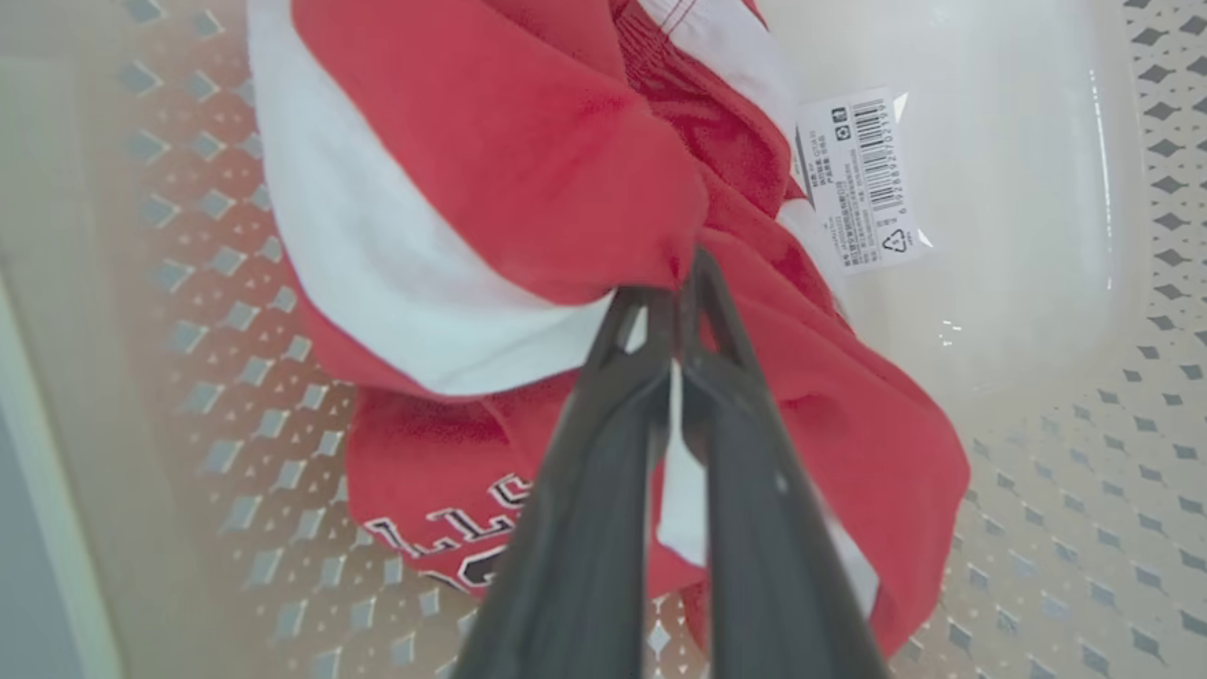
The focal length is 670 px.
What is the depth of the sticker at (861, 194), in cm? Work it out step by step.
Physical size ≈ 6.4 cm
Opposite edges: (845, 98), (874, 267)
Size in the image = √((874 − 845)² + (267 − 98)²) = 171 px
Distance = focal length × physical size ÷ size in the image = 670 × 6.4 ÷ 171 = 25.1 cm
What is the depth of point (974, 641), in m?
0.156
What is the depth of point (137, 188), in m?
0.123
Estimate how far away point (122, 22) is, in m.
0.118
